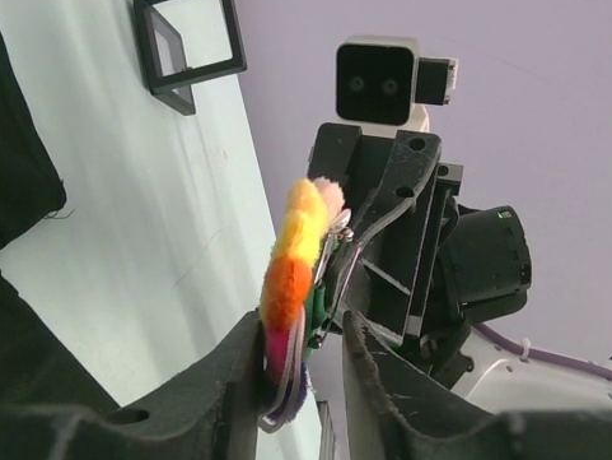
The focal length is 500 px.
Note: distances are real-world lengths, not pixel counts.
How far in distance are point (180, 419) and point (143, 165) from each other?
0.278m

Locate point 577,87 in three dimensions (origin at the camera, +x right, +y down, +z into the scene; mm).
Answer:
(377, -198, 700)

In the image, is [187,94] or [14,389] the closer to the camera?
[14,389]

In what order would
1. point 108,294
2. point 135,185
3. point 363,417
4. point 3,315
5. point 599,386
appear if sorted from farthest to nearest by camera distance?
point 599,386 → point 135,185 → point 108,294 → point 3,315 → point 363,417

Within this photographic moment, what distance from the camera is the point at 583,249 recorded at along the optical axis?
75.0cm

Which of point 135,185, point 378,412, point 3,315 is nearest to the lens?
point 378,412

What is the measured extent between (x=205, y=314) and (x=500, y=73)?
560 mm

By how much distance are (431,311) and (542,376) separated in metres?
0.114

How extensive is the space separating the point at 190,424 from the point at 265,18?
73.7cm

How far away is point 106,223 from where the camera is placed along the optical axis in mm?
263

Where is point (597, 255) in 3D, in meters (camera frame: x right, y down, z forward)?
(0.444, 0.039, 0.749)

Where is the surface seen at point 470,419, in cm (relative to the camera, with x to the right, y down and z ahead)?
(2.3, 2.7, 6.9)

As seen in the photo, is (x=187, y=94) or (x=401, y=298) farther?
(x=187, y=94)

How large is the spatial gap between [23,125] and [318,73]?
1.894ft

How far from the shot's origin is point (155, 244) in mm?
317

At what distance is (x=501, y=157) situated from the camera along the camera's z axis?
28.99 inches

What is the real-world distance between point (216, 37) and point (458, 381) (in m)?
0.469

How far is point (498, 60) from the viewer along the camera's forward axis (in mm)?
707

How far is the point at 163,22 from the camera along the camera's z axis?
394 mm

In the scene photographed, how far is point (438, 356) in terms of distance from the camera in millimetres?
327

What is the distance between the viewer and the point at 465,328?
330 mm

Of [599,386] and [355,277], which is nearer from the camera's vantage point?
[355,277]

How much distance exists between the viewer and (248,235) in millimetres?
565
